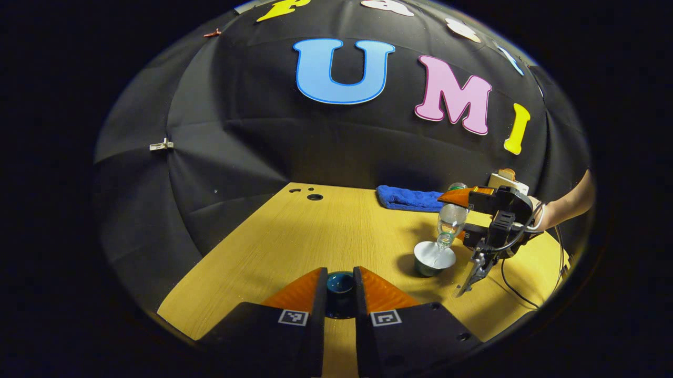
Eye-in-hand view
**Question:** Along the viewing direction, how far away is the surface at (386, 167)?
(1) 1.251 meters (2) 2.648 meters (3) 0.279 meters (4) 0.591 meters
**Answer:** (4)

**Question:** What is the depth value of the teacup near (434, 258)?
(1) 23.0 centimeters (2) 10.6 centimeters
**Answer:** (1)

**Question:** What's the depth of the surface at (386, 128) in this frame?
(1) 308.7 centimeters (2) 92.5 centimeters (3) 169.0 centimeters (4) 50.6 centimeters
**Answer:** (4)

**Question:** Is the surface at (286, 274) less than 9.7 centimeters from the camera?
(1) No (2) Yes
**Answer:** (1)

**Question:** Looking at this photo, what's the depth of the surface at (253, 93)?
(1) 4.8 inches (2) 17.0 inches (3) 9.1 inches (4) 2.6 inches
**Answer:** (2)

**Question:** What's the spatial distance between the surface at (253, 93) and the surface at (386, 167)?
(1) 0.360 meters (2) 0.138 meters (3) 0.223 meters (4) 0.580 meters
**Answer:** (4)

